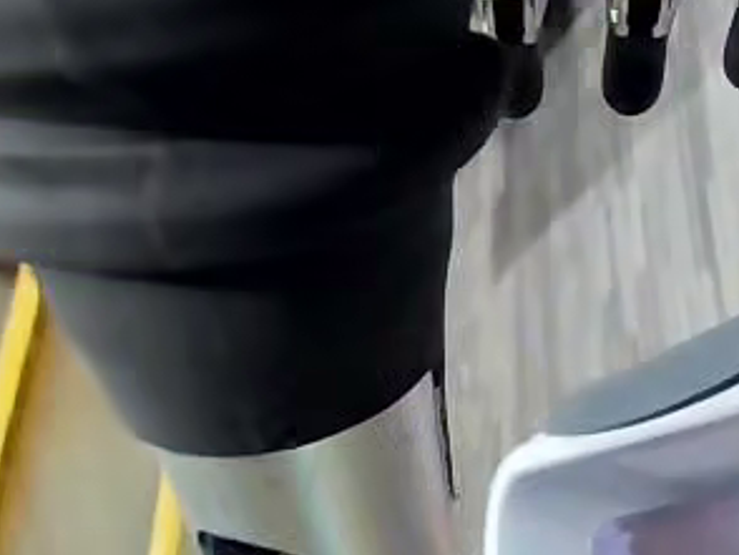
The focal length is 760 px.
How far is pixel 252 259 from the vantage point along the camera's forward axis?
0.057 meters

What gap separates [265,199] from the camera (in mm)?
54

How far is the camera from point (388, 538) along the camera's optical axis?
73 mm

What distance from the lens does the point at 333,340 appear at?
6.2 centimetres

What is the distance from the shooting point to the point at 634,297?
47.19 inches

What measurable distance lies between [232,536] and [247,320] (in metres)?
0.023

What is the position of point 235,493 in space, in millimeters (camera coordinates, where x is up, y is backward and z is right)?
(-19, -69, -11)

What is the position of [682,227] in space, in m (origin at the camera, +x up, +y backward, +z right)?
(0.079, -1.096, 0.478)

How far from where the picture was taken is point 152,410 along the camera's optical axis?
0.218 feet

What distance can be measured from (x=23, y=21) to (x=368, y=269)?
0.088 feet

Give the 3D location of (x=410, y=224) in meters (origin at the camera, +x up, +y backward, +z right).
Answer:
(0.004, -0.060, 0.003)

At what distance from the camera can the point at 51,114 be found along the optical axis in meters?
0.054

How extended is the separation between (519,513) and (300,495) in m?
0.402

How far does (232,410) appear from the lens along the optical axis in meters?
0.065

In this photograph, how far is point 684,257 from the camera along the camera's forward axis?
1.078 metres

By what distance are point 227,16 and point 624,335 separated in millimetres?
1244
